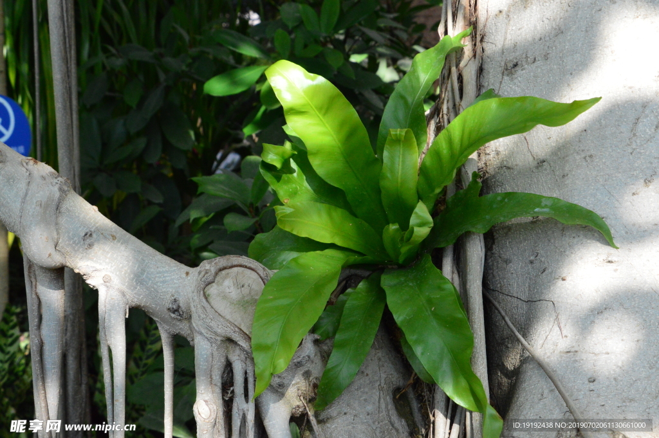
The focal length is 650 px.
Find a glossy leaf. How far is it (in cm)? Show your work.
Pixel: (503, 212)
Opposite edges: (435, 219), (596, 213)
Apparent size = sqrt((596 - 435)^2 + (219 - 213)^2) = 161 px
Physical size: about 27.2 cm
Distance = focal length * physical size / apparent size = 650 * 27.2 / 161 = 109.8 cm
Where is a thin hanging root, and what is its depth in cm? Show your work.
Pixel: (35, 341)
Opposite edges: (24, 255), (43, 435)
Apparent size = sqrt((43 - 24)^2 + (435 - 255)^2) = 181 px
Physical size: about 35.2 cm
Distance = focal length * physical size / apparent size = 650 * 35.2 / 181 = 126.4 cm
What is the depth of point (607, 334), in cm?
101.7
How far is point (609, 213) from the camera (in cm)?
105.9
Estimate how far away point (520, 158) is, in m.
1.160
